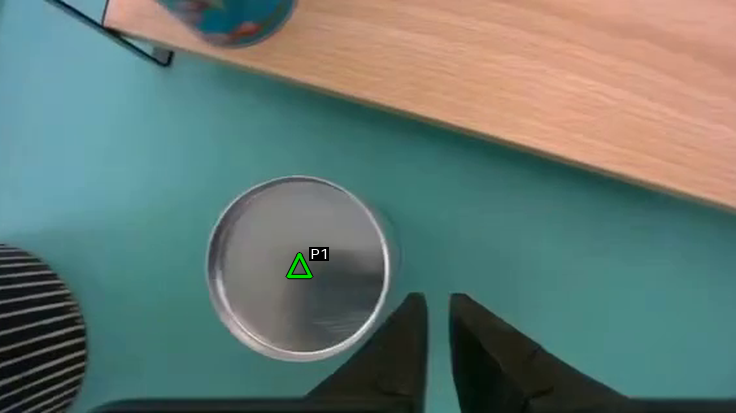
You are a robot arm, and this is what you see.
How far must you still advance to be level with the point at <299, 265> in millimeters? 42 mm
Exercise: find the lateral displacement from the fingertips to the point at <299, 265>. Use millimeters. left by 46 mm
